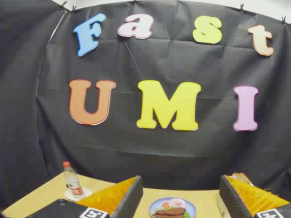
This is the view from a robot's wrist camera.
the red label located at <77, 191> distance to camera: 0.55 metres
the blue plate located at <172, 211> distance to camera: 0.50 metres
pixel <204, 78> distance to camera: 0.82 metres
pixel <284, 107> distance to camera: 0.68 metres
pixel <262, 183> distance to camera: 0.73 metres
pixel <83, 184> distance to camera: 0.72 metres
